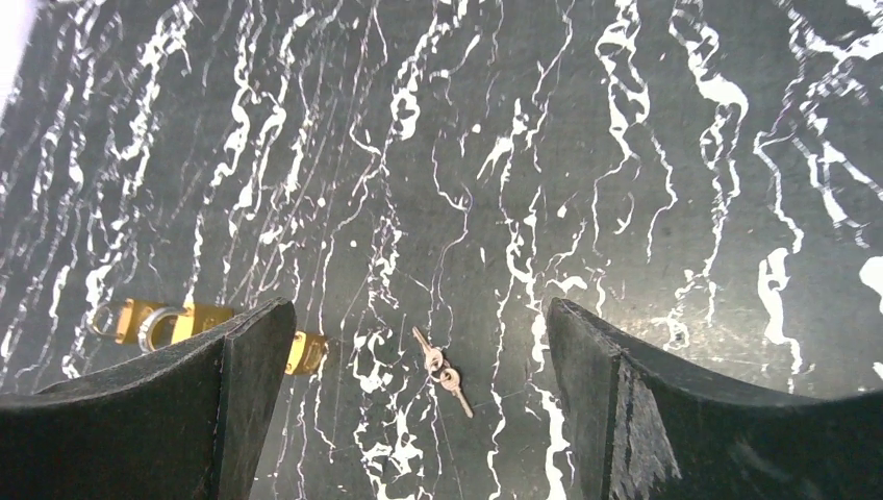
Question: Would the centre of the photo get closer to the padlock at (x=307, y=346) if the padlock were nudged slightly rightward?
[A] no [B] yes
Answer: B

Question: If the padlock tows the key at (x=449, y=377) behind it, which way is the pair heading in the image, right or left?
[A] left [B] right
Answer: A

